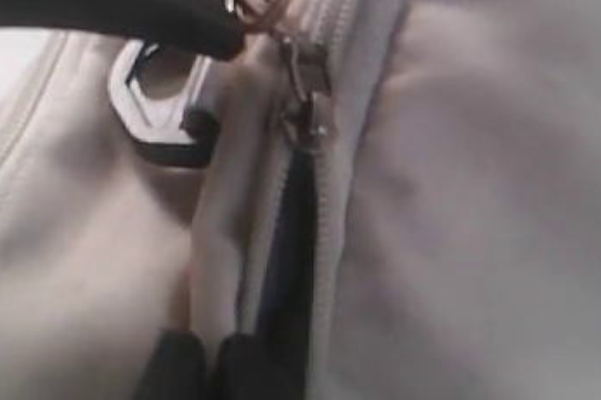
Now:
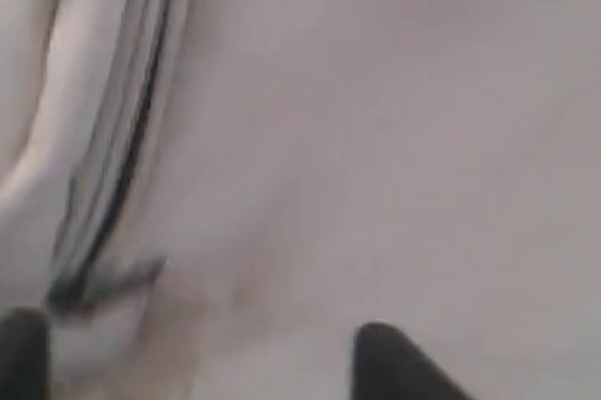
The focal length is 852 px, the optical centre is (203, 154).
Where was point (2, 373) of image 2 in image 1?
on the gripper
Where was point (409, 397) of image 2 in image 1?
on the gripper
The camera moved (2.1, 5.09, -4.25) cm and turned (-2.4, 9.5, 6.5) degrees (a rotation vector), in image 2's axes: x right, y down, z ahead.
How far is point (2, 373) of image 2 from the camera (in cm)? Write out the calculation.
Same point in image 1: it moves with the camera, so can't triangulate
Depth by eye: about 9.6 cm
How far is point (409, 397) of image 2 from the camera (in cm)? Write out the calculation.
Same point in image 1: it moves with the camera, so can't triangulate
Depth by eye: about 9.6 cm
